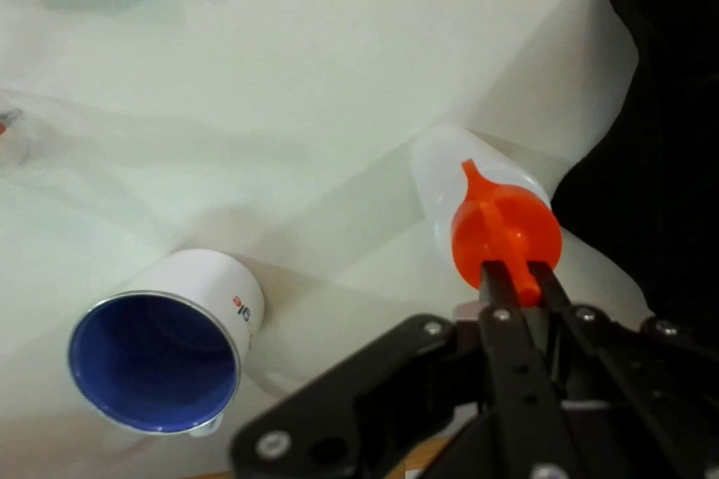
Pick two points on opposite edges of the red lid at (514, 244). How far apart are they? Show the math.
Physical size ≈ 4.2 cm
Edge pixels: (454, 214), (555, 265)
Size in pixels = sqrt((555 - 454)^2 + (265 - 214)^2) = 113 px
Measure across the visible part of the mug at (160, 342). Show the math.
Physical size ≈ 11.9 cm
Edge pixels: (129, 428), (195, 250)
Size in pixels = sqrt((195 - 129)^2 + (428 - 250)^2) = 190 px
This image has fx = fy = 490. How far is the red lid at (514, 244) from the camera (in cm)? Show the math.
Depth = focal length * physical size / size in pixels = 490 * 4.2 / 113 = 18.2 cm
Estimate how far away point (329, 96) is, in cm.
33.4
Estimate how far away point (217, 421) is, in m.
0.40
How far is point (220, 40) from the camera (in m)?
0.32
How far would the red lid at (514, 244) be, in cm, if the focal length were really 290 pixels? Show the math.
Depth = focal length * physical size / size in pixels = 290 * 4.2 / 113 = 10.8 cm
